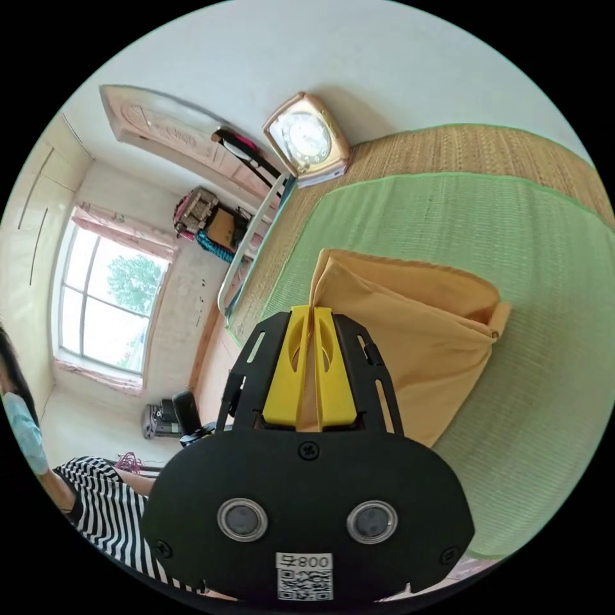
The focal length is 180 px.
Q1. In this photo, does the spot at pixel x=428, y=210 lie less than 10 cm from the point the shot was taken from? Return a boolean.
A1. false

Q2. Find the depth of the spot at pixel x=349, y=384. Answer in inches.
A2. 2.8 in, roughly.

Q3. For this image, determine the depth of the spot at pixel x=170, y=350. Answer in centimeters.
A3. It's roughly 250.8 cm from the lens.

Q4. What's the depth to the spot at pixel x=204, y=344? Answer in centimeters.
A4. Roughly 283.3 cm from the viewpoint.

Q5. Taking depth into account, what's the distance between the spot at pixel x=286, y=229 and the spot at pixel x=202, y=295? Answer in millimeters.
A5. Estimated: 2494 mm.

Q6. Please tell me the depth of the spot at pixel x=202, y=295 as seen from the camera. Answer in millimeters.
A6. I'd estimate 2629 mm.

